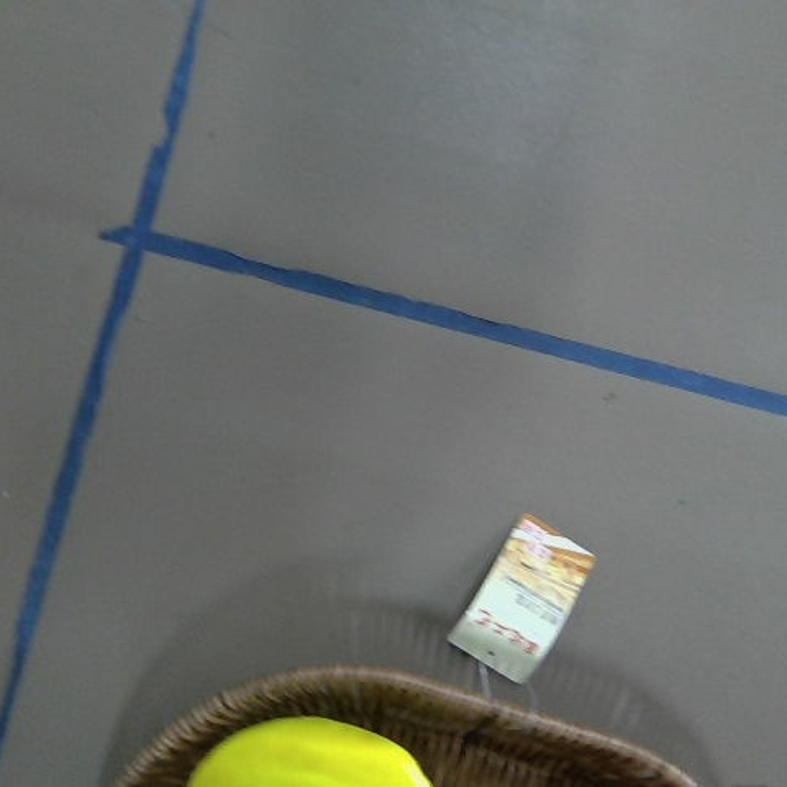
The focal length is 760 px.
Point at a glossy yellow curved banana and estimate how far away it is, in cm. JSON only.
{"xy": [297, 750], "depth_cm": 31.2}
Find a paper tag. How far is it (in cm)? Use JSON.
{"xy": [512, 622], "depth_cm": 35.9}
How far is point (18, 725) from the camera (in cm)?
35.9
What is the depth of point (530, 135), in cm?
37.4
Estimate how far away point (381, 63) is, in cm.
37.0
